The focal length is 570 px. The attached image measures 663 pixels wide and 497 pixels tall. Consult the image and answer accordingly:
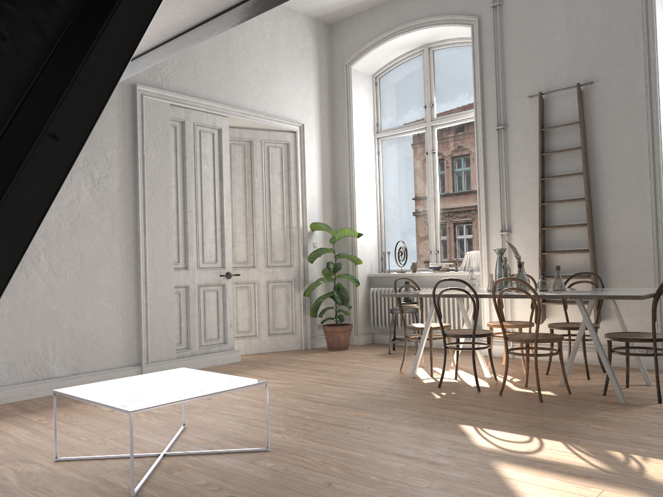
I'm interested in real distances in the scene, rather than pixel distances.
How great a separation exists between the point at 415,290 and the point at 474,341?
1.25 metres

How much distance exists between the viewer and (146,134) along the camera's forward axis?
5825 mm

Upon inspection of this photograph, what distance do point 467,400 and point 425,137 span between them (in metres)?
4.15

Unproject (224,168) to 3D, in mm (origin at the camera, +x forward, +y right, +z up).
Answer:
(6572, -1219, 972)

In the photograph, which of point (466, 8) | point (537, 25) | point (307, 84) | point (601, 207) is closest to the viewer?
point (601, 207)

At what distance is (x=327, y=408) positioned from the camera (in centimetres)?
421

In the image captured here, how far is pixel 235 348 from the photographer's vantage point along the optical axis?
275 inches

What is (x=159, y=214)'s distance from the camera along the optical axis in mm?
5896

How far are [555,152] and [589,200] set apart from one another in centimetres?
60

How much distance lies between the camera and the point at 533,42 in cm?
608

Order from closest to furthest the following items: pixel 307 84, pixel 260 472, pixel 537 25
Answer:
pixel 260 472
pixel 537 25
pixel 307 84

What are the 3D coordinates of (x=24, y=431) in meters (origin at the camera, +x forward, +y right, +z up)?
(3.84, -2.05, -1.19)

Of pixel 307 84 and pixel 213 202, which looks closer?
pixel 213 202

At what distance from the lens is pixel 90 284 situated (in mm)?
5329

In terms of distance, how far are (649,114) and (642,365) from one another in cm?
233

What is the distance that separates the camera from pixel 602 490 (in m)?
2.55

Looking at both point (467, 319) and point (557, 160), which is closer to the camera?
point (467, 319)

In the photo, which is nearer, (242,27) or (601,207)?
(601,207)

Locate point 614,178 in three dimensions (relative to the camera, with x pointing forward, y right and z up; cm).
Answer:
(554, 273, 73)

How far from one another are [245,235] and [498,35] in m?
3.72

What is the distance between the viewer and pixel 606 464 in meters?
2.88

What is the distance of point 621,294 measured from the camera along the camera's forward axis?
13.2ft

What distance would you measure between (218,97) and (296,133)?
1.25 meters
